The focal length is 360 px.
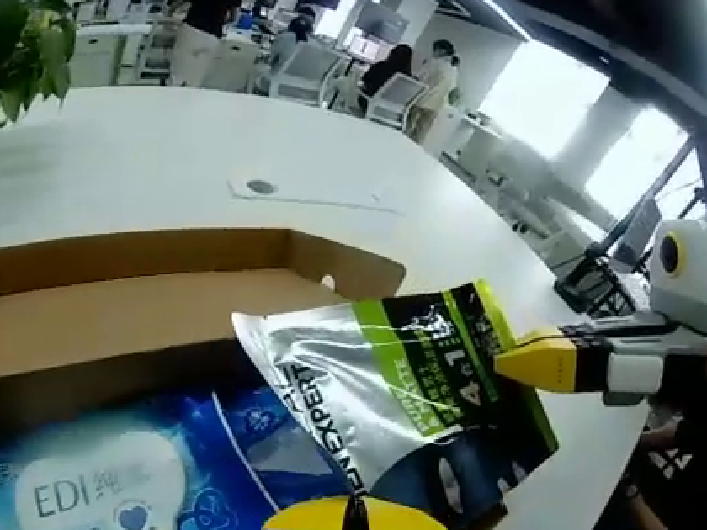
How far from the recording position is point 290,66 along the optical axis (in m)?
2.25

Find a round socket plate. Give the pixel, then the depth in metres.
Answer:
[261, 187], 0.502 metres

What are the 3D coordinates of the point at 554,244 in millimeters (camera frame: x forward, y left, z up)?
(2051, -1294, 184)

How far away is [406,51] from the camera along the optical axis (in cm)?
269.9

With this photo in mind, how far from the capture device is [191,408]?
0.17m

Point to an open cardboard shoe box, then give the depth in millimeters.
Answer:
[140, 291], 234 millimeters

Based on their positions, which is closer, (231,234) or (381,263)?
(381,263)

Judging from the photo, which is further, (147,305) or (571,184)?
(571,184)

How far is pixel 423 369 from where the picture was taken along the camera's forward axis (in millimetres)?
166

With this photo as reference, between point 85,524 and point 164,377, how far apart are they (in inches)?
3.72

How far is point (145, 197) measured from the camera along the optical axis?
0.38 meters

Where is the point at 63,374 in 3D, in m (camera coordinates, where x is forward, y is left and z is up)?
(0.123, 0.141, -0.044)

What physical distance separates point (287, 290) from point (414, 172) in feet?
2.22

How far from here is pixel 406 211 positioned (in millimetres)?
645

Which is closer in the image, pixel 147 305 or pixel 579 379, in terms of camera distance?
pixel 579 379

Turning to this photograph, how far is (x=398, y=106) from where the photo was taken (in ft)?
9.60

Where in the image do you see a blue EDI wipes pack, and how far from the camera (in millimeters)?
(115, 510), 114 millimeters

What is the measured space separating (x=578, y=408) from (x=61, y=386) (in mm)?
577

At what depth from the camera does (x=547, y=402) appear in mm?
390

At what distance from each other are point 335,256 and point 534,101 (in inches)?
202.08
